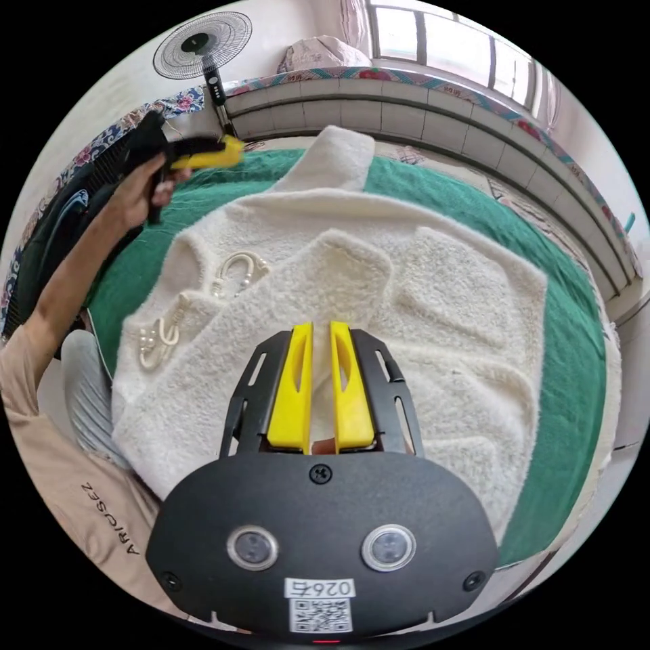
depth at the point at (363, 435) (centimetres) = 6.1
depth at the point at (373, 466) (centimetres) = 4.6
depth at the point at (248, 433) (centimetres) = 6.0
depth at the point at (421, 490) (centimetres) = 3.8
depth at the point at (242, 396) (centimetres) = 7.4
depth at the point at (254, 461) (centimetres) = 4.6
